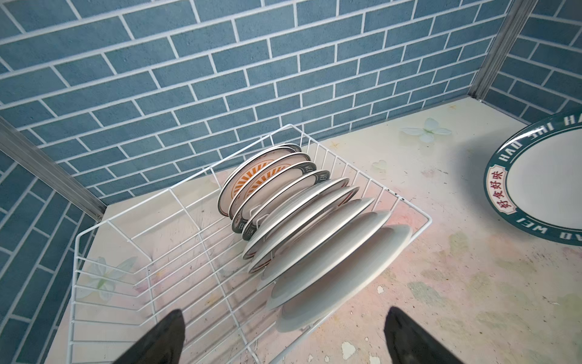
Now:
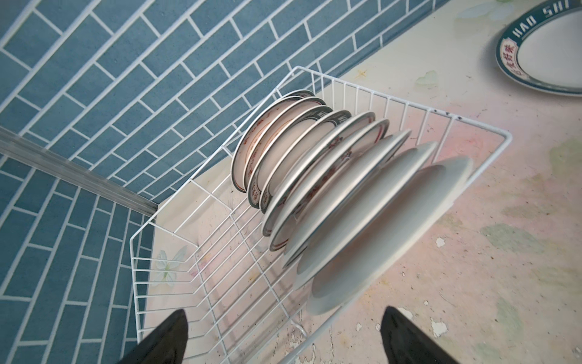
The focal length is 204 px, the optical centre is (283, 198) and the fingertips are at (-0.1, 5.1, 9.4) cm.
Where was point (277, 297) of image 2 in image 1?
[237, 323]
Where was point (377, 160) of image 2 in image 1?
[353, 215]
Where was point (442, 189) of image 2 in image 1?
[391, 246]
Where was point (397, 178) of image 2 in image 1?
[365, 232]
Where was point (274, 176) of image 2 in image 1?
[262, 209]
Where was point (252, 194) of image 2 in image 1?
[235, 220]
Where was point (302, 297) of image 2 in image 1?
[261, 326]
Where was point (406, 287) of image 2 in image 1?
[352, 324]
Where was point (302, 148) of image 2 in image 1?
[290, 191]
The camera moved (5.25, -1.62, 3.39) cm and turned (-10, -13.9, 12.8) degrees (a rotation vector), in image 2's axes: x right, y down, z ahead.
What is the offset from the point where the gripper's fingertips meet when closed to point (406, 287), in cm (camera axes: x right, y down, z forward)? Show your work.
Match in image 1: (352, 324)
Lens distortion: small
With the camera's turn undone = (352, 324) rotated by (10, 13.9, -12.8) degrees = (429, 268)
Parallax in x = 429 - 406 = 23 px
Pixels from centre = 429 - 283 = 146 px
Depth = (focal length * move right - pixels from centre * move ahead) / parallax = (204 * 5.25 - 146 * 3.39) / 23 = (1071 - 494.94) / 23 = 576.06 / 23 = 25.0 cm
Right of the camera ≈ 15.1 cm
Down from the camera ≈ 10.1 cm
From the fingertips = (right, down, depth) - fingertips = (15.1, 10.1, 25.0) - (-0.1, 5.1, 9.4) = (15.2, 5.0, 15.6) cm
Would closing now pinch that exact spot? no
